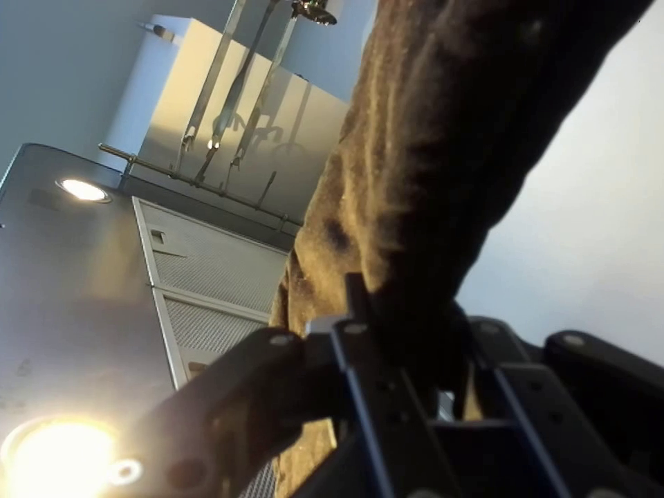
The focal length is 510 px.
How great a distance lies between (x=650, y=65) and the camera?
49.0 cm

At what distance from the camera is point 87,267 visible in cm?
43.2

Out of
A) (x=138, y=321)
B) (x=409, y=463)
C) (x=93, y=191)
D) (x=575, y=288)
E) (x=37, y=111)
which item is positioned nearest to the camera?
(x=409, y=463)

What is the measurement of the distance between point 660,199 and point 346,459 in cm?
46.3

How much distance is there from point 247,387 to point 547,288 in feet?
1.535

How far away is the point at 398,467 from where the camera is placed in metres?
0.074

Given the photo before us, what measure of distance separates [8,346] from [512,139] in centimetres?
30.6

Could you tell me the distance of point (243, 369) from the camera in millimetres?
106

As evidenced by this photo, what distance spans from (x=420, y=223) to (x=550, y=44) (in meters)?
0.045

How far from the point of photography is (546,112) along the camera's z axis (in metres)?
0.110

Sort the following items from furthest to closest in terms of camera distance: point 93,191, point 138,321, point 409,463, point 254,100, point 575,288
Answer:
point 254,100, point 93,191, point 575,288, point 138,321, point 409,463

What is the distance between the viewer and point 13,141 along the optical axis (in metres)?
1.245

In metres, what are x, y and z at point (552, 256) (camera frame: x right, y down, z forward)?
(0.215, 0.008, 0.513)

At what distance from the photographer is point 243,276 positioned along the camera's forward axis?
59.9 cm

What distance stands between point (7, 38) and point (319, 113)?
822 millimetres

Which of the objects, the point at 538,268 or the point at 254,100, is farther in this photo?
the point at 254,100

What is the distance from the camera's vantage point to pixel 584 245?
0.492m

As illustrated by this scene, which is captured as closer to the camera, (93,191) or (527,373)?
(527,373)

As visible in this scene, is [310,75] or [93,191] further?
[310,75]

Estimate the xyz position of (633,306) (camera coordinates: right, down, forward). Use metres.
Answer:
(0.252, 0.048, 0.445)

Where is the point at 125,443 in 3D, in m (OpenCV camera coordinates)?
(-0.035, 0.033, 0.084)

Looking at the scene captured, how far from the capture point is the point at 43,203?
50.7cm

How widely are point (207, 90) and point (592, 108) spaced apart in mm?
521
